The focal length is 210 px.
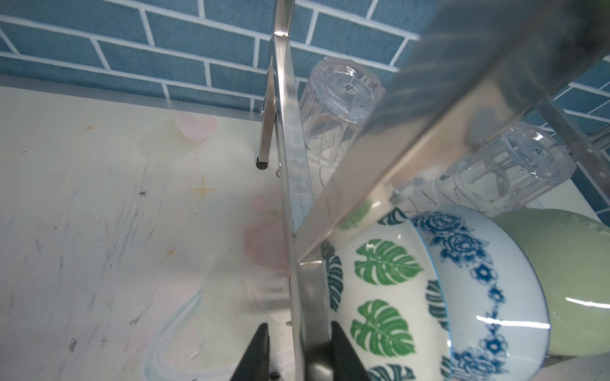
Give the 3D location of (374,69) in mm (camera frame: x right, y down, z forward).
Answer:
(111, -186, 307)

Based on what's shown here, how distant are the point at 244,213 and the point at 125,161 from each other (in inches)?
5.80

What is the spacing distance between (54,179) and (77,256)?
0.088 m

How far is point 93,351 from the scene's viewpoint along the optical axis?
6.83 inches

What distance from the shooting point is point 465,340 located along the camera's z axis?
111mm

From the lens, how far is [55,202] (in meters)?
0.213

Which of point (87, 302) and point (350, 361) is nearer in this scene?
point (350, 361)

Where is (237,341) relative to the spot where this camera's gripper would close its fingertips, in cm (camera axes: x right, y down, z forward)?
(-5.4, 6.5, 10.6)

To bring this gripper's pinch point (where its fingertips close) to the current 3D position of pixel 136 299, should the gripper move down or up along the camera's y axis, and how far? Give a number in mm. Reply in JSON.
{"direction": "down", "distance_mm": 26}

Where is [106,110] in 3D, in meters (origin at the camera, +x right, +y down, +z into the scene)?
(-0.239, -0.116, 0.269)

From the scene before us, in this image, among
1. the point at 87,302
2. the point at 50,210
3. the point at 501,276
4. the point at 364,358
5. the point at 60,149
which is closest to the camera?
the point at 364,358

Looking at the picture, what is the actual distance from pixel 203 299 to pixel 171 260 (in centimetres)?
4.9

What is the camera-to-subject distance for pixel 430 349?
0.082m

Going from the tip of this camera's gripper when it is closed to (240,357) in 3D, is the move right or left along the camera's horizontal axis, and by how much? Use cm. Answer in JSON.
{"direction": "left", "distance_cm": 5.0}

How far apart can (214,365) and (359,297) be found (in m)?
0.164

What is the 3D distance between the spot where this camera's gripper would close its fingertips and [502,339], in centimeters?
10.5

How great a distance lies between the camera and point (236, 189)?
267 millimetres

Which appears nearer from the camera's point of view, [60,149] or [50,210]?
[50,210]

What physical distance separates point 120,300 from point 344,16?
362mm

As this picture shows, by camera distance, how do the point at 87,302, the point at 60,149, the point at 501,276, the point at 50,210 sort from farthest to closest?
the point at 60,149 > the point at 50,210 > the point at 87,302 > the point at 501,276

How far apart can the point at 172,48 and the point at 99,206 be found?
0.197 meters

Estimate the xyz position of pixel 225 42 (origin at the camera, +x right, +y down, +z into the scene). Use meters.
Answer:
(-0.088, -0.192, 0.265)

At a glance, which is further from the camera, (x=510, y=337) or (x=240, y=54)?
(x=240, y=54)

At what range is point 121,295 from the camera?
0.194 metres

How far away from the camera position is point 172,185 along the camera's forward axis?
0.815 ft

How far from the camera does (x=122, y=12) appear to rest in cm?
23.3

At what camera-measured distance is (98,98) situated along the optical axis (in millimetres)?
280
